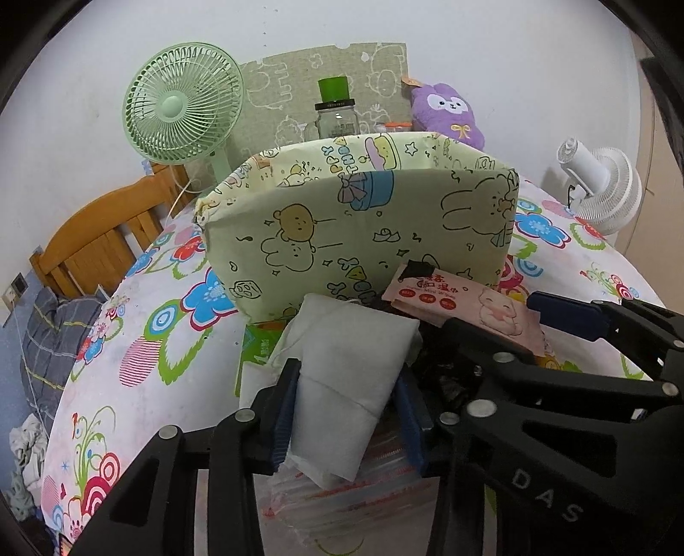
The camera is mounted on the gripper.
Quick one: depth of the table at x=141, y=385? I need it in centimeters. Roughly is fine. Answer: Approximately 16 centimeters.
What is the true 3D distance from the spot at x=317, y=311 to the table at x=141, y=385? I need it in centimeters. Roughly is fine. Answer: That's roughly 17 centimeters.
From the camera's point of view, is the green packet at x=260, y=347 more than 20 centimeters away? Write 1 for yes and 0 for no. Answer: 0
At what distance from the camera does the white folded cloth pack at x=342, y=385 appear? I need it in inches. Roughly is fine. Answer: The camera is 4 inches from the white folded cloth pack at x=342, y=385.
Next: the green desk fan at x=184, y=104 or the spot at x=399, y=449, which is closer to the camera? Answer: The spot at x=399, y=449 sits closer.
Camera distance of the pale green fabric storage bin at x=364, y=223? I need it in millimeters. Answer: Somewhere near 138 millimeters.
